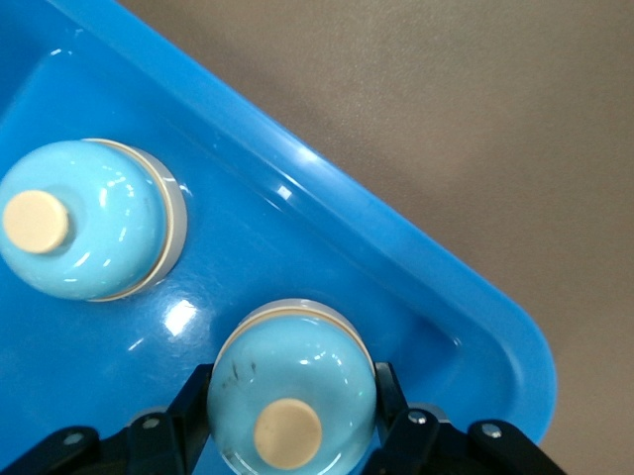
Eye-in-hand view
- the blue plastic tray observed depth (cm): 16
